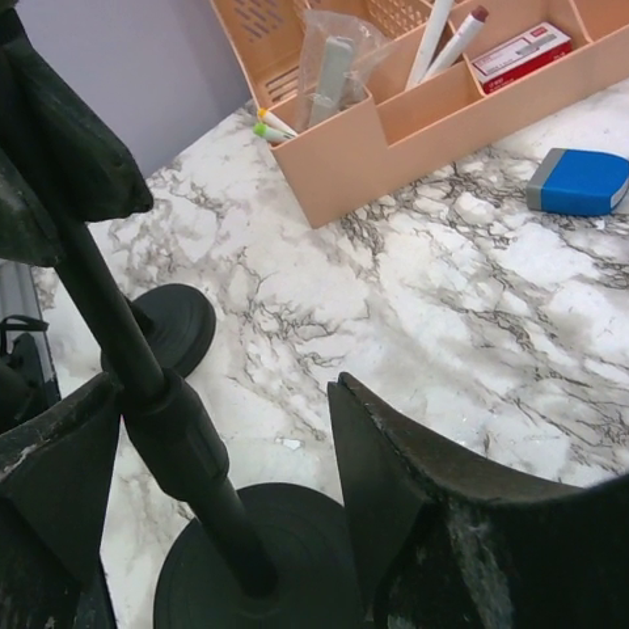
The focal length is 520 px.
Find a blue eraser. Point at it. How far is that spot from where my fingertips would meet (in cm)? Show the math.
Where the fingertips would meet: pixel (231, 385), depth ≈ 14.9 cm
Blue eraser: pixel (578, 181), depth ≈ 33.1 cm
Ahead = object depth - fingertip depth = 33.1 - 14.9 = 18.2 cm
Right of the fingertips ≈ 21.9 cm
Down from the fingertips ≈ -10.9 cm
Total distance = sqrt(ahead^2 + right^2 + down^2) = sqrt(18.2^2 + 21.9^2 + (-10.9)^2) = 30.5 cm
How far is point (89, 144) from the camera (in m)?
0.093
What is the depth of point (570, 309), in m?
0.304
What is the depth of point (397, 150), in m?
0.408
